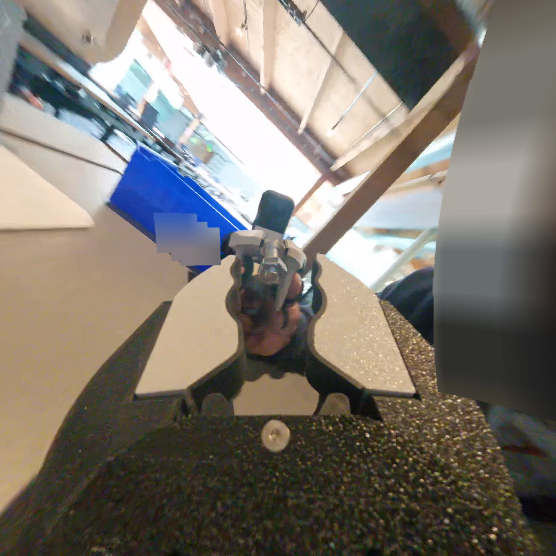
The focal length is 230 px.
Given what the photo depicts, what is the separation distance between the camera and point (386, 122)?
343.2 cm

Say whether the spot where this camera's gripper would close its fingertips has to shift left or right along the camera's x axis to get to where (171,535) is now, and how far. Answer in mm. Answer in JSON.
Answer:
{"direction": "left", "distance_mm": 16}

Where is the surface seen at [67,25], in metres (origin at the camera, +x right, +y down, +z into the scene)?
(-0.195, -0.233, 0.215)

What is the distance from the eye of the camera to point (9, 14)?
20.7 cm

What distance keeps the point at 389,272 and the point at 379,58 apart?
2.29 m

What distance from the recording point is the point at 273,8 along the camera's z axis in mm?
3572

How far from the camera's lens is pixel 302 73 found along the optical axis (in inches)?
172.96

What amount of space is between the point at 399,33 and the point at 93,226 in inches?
102.60

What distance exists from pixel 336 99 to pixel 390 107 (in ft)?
3.98

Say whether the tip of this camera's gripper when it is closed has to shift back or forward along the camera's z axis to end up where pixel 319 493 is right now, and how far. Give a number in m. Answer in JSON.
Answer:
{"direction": "back", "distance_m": 0.101}

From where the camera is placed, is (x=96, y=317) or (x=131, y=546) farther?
(x=96, y=317)

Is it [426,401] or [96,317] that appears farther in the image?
[96,317]

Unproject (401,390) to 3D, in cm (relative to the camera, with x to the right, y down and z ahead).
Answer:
(3.3, 3.0, 6.1)

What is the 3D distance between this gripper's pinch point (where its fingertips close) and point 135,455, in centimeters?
11.1

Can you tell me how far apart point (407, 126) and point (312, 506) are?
14.606 ft

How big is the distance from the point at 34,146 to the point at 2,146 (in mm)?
81

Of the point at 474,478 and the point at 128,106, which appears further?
the point at 128,106

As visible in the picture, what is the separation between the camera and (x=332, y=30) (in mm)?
3108

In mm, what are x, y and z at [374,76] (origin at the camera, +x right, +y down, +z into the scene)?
(1353, -2831, 3279)

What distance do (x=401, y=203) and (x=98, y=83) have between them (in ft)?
19.26

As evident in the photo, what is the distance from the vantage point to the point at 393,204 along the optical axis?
15.066ft

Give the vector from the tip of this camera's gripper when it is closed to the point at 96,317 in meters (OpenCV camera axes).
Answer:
(-0.139, 0.042, 0.037)

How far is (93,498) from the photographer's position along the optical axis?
1.60 inches

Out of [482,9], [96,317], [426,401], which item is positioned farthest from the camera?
[482,9]

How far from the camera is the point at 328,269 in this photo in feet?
0.36

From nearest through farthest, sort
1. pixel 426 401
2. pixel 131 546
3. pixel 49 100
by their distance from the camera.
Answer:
pixel 131 546, pixel 426 401, pixel 49 100

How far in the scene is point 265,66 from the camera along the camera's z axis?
4715 millimetres
